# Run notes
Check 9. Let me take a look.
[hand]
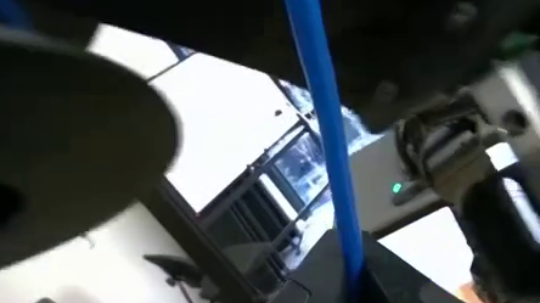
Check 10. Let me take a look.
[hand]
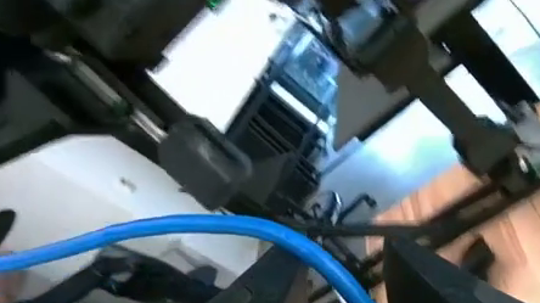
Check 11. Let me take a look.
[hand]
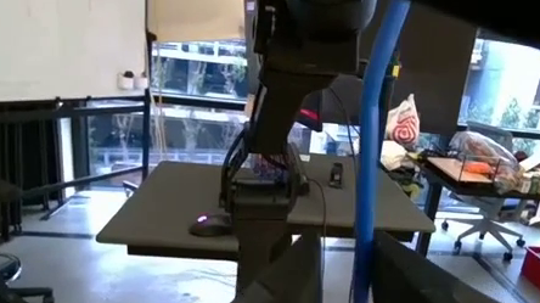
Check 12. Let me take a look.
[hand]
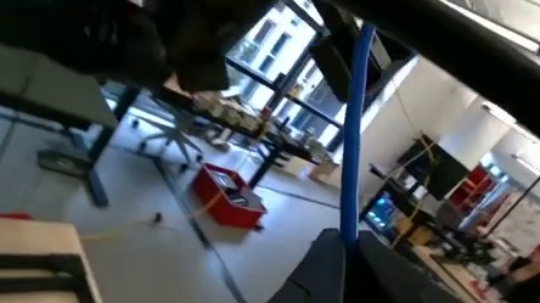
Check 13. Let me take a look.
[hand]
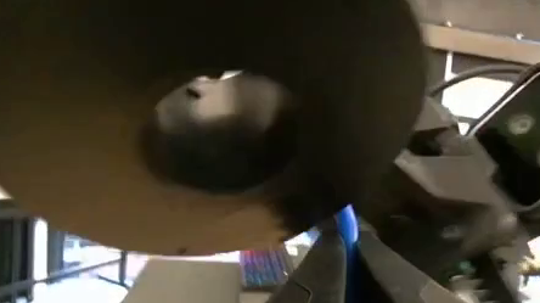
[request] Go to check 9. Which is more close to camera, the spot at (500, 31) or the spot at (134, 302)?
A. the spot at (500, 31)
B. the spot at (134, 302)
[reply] A
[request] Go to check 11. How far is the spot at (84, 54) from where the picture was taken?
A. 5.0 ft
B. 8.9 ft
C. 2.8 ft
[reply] B
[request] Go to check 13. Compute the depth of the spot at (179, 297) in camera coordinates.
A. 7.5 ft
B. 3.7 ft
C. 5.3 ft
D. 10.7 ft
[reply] B
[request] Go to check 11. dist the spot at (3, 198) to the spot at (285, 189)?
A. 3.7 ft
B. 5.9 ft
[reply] B
